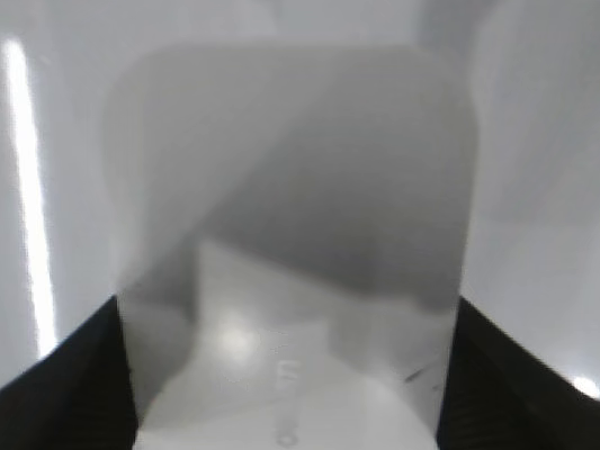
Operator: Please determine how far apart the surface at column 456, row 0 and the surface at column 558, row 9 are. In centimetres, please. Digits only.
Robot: 3.5
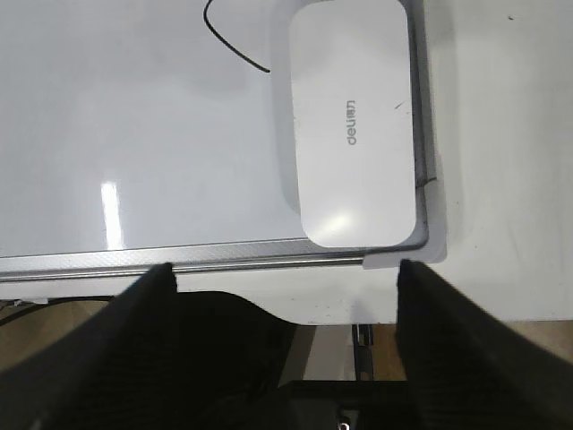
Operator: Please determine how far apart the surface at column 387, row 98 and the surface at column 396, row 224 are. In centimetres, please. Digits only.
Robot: 6.6
